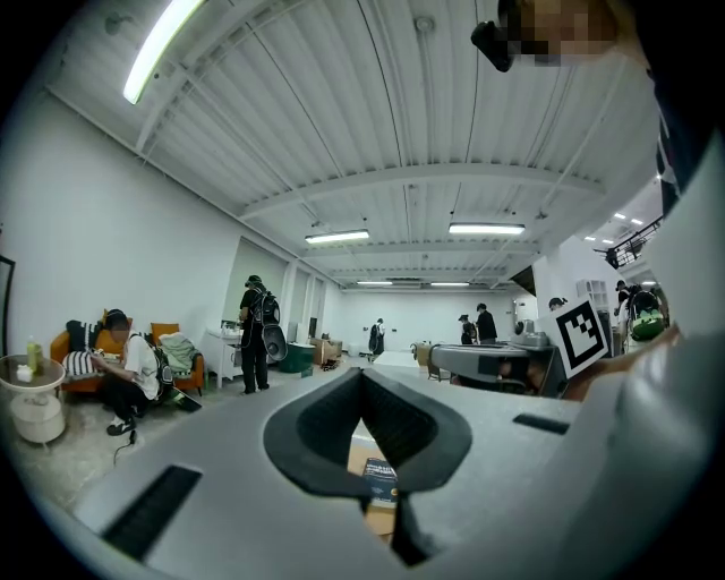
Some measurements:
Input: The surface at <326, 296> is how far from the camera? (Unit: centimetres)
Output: I'd estimate 527.3 centimetres.
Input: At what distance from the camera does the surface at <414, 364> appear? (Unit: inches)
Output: Estimated at 100.9 inches.
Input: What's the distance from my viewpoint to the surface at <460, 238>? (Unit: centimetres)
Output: The depth is 303.2 centimetres.
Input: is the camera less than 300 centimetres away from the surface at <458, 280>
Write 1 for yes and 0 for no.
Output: 0
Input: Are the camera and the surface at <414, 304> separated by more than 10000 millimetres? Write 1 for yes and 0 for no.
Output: 0
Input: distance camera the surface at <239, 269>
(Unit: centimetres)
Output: Somewhere near 280.2 centimetres.
